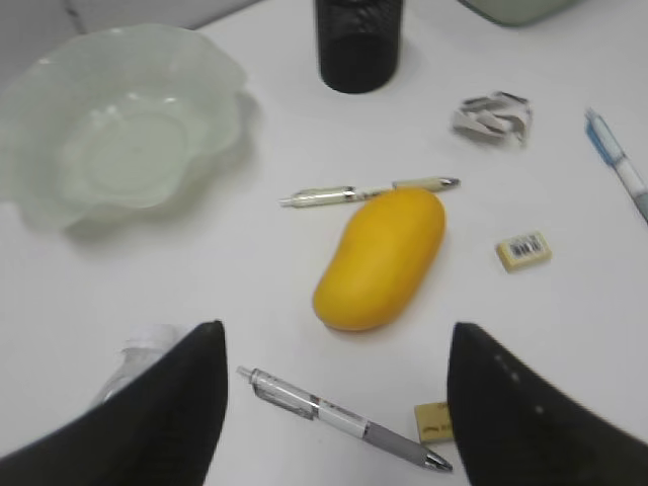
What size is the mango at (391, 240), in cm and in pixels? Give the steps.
Real size ≈ 11.1 cm
Edges: (347, 330), (418, 188)
Apparent size = sqrt((418 - 347)^2 + (330 - 188)^2) = 159 px
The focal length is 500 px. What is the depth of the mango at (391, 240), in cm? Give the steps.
Depth = focal length * real size / apparent size = 500 * 11.1 / 159 = 34.9 cm
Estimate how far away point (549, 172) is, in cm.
41.2
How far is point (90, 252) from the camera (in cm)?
40.4
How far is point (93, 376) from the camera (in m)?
0.351
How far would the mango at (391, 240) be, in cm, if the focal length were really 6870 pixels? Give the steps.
Depth = focal length * real size / apparent size = 6870 * 11.1 / 159 = 479.6 cm
